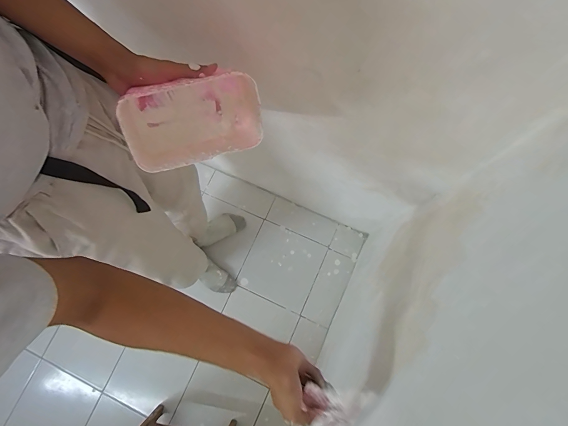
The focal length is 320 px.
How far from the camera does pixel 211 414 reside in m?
1.17

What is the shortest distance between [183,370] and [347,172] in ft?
3.87

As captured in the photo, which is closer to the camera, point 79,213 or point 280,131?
point 79,213

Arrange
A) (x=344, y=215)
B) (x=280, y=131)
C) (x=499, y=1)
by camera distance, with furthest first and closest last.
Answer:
(x=344, y=215) → (x=280, y=131) → (x=499, y=1)

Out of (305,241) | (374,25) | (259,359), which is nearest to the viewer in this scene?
(374,25)

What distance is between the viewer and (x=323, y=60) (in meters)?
0.43

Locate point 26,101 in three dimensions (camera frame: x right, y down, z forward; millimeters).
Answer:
(-277, -120, 338)

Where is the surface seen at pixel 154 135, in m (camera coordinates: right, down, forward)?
(-0.200, -0.120, 0.488)

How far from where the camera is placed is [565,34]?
279mm

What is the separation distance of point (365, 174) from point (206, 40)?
0.44 meters

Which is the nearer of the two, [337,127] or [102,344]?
[337,127]

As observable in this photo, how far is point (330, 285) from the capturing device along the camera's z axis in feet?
4.23

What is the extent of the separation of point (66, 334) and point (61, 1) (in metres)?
1.44

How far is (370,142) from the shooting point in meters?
0.59

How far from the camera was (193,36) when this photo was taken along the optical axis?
0.50 m

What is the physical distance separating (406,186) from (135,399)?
126.2 centimetres

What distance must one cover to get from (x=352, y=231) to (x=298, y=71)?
3.055ft

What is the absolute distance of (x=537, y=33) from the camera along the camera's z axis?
28.8 cm

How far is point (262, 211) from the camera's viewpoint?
136.4 centimetres

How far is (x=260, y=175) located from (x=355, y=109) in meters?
0.72

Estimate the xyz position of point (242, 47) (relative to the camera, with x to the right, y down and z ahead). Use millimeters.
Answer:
(-61, -246, 470)

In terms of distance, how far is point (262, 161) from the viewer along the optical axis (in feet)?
3.41
